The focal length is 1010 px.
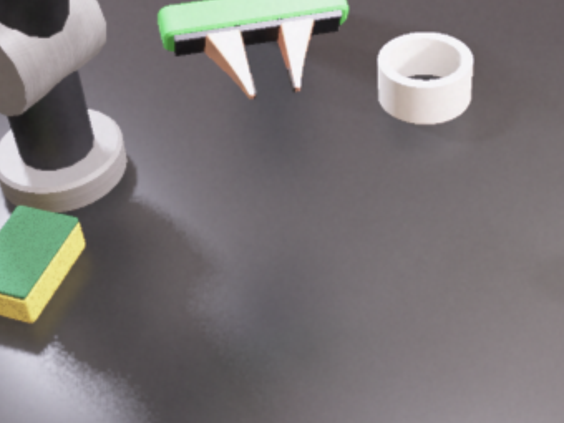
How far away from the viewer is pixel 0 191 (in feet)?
3.35

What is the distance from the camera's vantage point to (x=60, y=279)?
923 mm

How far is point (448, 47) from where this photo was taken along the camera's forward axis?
3.527 feet

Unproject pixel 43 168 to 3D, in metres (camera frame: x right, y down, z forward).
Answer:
(-0.235, -0.042, 0.985)

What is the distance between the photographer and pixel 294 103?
109.3 centimetres

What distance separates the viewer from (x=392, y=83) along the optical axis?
1.04 meters

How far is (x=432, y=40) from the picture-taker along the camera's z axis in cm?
108.1

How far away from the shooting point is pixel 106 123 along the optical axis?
103.4cm

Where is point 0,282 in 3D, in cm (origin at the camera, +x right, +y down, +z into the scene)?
(-24.6, 6.3, 88.0)

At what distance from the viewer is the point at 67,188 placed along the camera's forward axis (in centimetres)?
97.1

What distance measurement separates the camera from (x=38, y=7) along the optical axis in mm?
847

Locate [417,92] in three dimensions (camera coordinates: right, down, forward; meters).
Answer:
(0.137, -0.122, 1.026)
